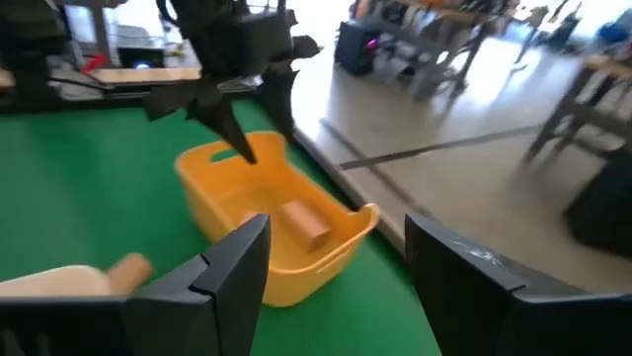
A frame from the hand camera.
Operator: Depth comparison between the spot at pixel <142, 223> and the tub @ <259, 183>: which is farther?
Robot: the tub @ <259, 183>
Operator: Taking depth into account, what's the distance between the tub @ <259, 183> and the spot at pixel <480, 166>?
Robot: 221.7 cm
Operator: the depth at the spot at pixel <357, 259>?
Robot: 37.5 cm
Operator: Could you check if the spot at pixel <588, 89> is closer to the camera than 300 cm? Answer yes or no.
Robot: yes
